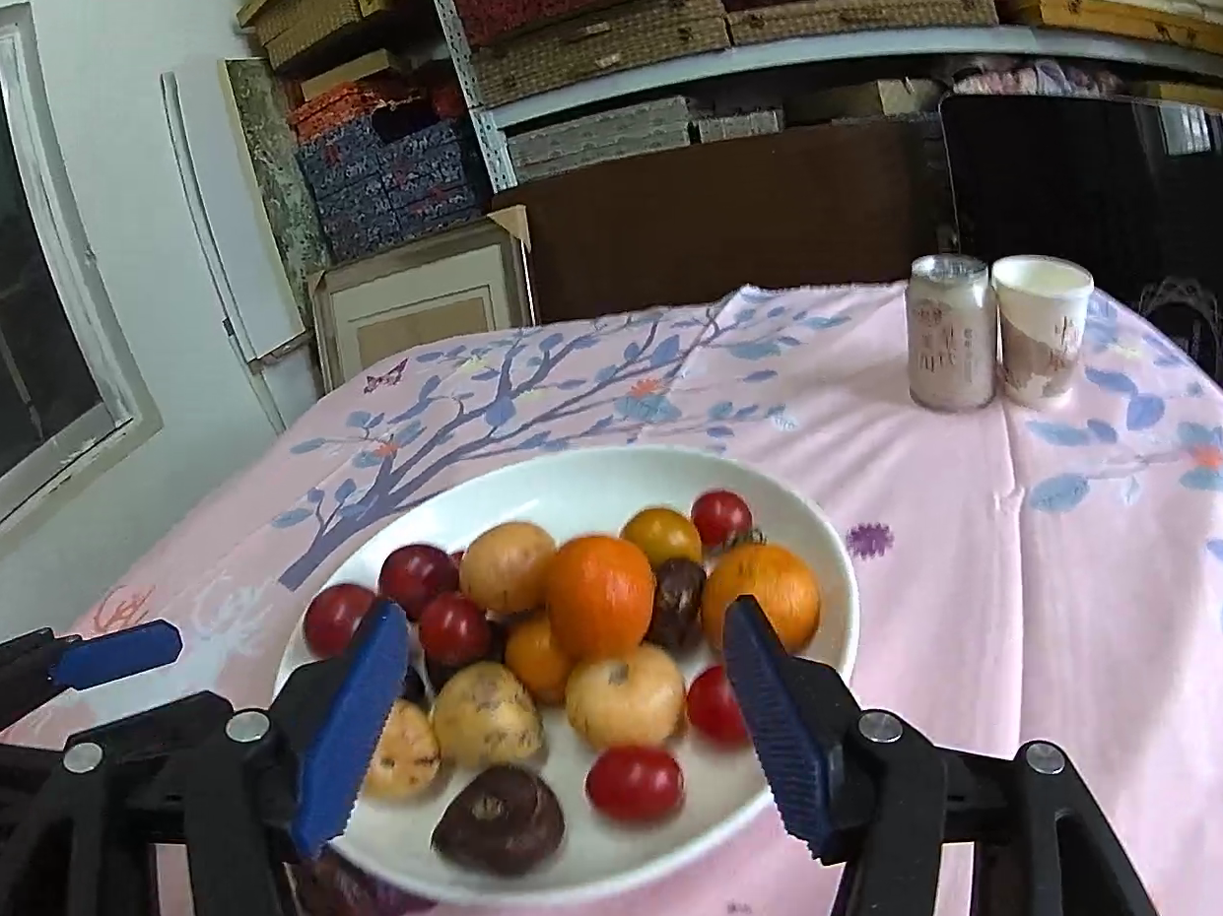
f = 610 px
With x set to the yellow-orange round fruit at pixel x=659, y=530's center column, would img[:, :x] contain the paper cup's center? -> no
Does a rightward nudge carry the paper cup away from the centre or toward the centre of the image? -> away from the centre
